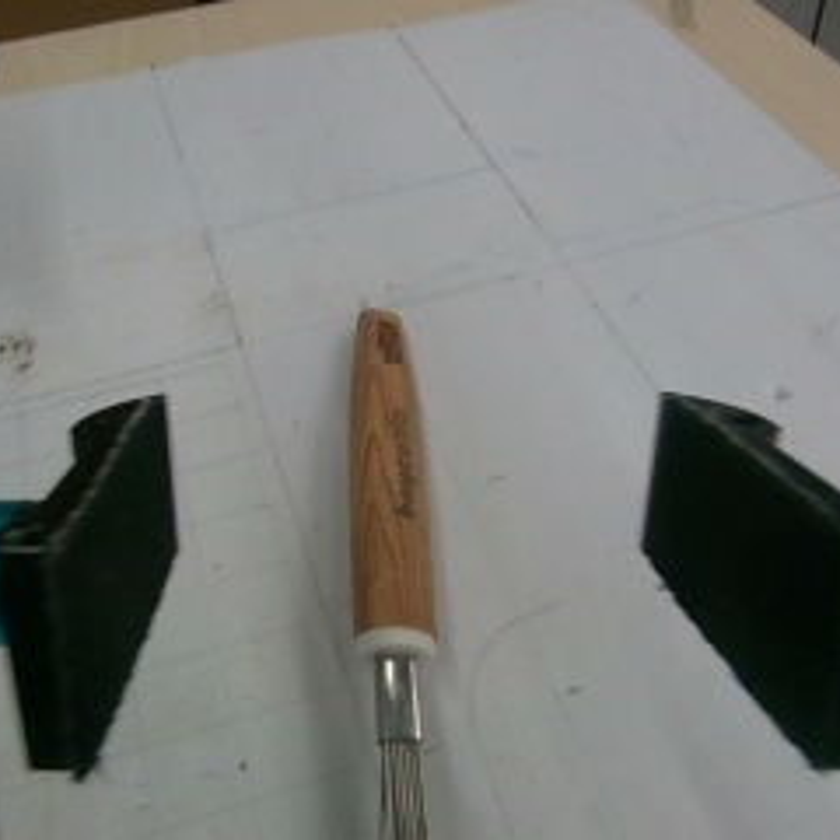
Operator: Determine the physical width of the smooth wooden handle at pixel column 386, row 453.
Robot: around 2.0 cm
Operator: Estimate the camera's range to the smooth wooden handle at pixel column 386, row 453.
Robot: around 21.3 cm
